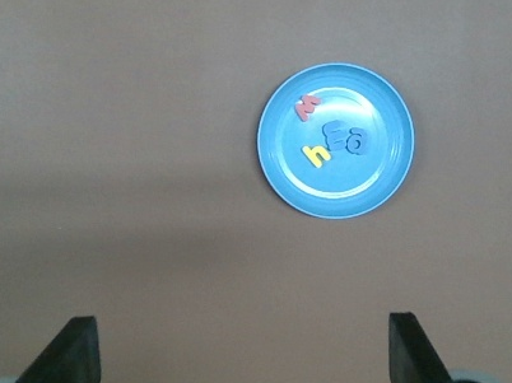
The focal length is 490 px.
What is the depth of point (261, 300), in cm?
65.7
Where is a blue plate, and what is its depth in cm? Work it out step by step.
Pixel: (335, 130)
Edges: (257, 140), (413, 140)
Span in pixels = 413 - 257 = 156 px
Real span ~ 19.7 cm
Depth = focal length * real span / span in pixels = 490 * 19.7 / 156 = 61.9 cm
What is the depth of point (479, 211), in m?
0.65
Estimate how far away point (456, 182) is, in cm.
65.0
